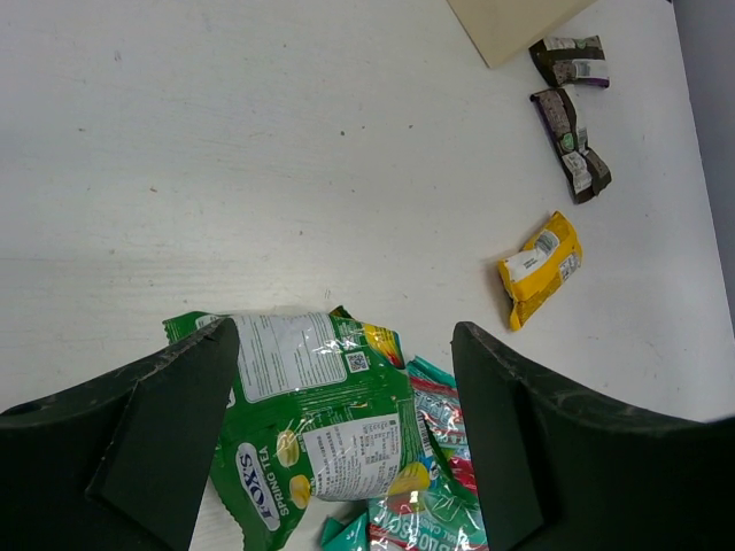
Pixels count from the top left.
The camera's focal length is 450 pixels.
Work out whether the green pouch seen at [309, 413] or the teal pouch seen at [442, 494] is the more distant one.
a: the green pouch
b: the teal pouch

b

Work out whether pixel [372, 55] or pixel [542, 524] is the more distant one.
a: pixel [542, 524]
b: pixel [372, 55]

b

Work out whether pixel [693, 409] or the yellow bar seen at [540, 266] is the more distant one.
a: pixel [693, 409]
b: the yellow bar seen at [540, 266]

a

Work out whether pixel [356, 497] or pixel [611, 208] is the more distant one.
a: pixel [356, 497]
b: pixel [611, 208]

b

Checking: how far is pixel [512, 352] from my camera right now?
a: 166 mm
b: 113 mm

b

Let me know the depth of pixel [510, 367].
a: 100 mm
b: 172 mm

a

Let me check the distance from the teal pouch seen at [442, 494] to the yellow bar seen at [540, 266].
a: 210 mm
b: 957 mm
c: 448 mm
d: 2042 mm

a

